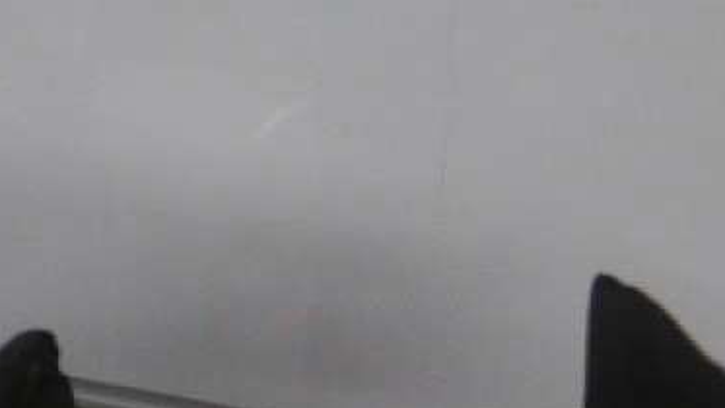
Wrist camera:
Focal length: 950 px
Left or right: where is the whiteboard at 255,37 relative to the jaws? Left
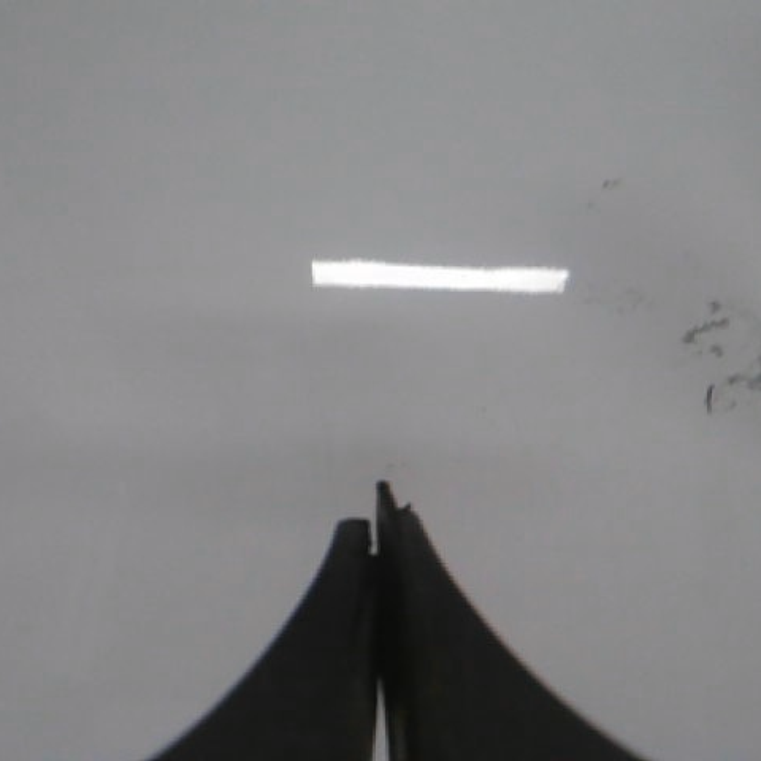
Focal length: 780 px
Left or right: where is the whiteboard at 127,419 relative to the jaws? Left
